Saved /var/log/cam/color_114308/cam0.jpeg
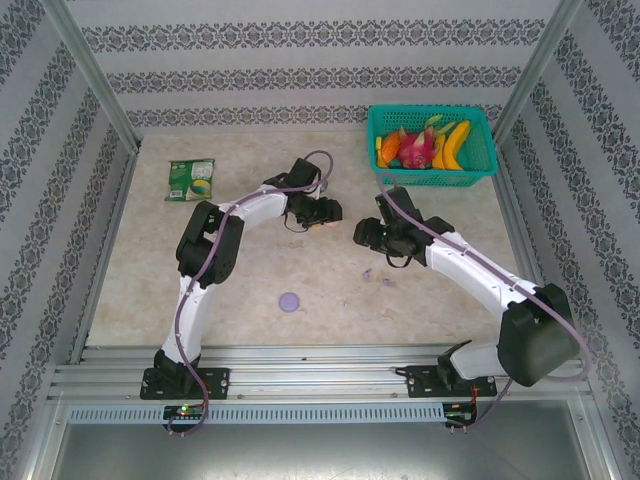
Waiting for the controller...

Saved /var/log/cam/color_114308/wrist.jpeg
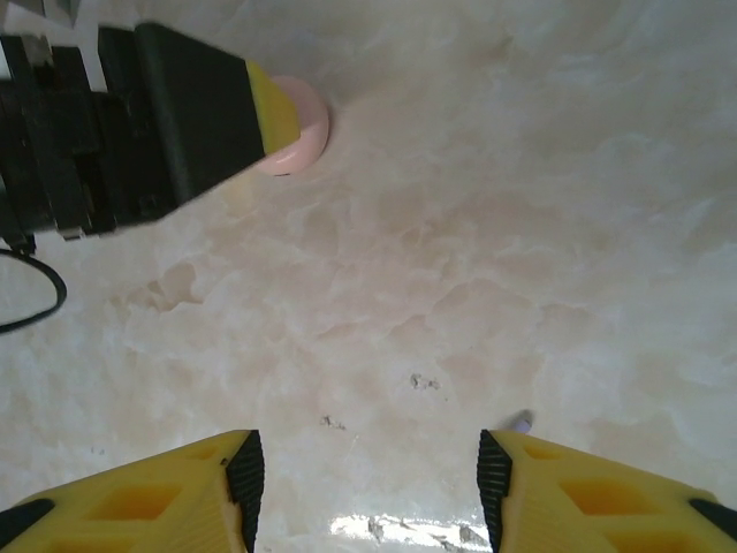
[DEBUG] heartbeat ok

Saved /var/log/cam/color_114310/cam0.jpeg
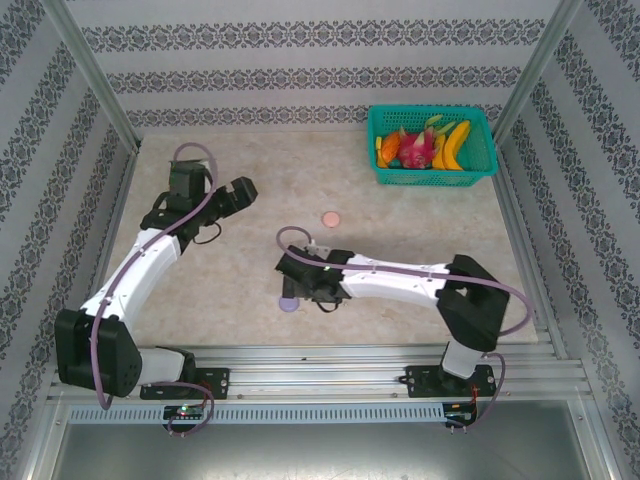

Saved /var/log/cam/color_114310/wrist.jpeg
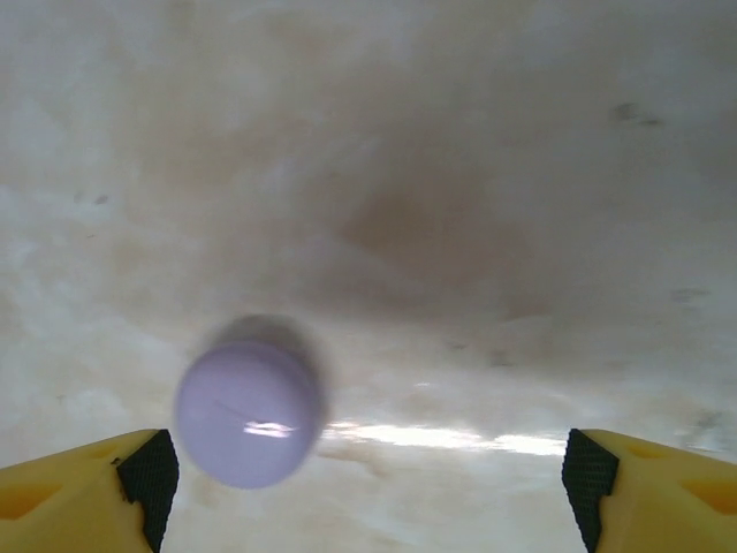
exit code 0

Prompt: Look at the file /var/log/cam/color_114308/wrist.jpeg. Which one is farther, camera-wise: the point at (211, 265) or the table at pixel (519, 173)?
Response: I'd go with the point at (211, 265).

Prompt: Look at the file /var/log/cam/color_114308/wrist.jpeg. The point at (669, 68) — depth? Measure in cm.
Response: I'd estimate 17.3cm.

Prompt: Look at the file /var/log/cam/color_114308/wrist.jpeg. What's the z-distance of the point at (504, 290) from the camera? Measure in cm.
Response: 19.7cm or so.

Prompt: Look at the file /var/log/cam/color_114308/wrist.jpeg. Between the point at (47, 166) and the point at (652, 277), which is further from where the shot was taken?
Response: The point at (652, 277) sits farther back.

